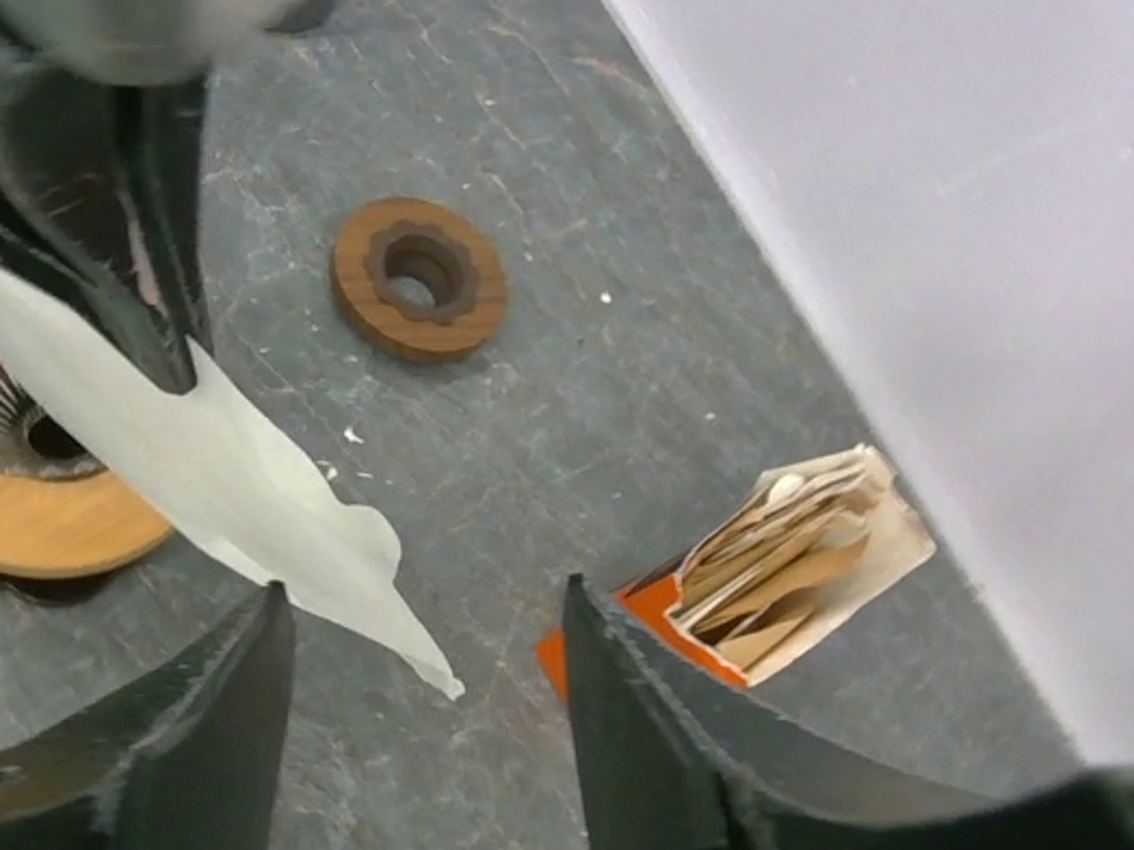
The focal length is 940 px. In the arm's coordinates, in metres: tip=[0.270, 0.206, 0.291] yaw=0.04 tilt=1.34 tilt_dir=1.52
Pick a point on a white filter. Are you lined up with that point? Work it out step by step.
White filter: pixel (221, 472)
Where the gripper would land if lowered vertically: (194, 809)
Offset right in the image ~ -0.027 m (measured parallel to the ground, though from here the point appears right of the landing spot)
Offset up in the image ~ 0.048 m
Image right, in the arm's axes = (cos(yaw), sin(yaw)) = (cos(0.04), sin(0.04)) = (0.999, 0.040)
Image up, in the arm's axes = (-sin(yaw), cos(yaw)) = (-0.040, 0.999)
Move = offset right * image right + offset up * image up = -0.027 * (0.999, 0.040) + 0.048 * (-0.040, 0.999) = (-0.029, 0.047) m
Target = tip + move = (0.270, 0.206) + (-0.029, 0.047) = (0.241, 0.253) m
Distance to move = sqrt((-0.029)**2 + 0.047**2) = 0.055 m
Lined up (within 0.02 m)? 0.055 >= 0.02, so no
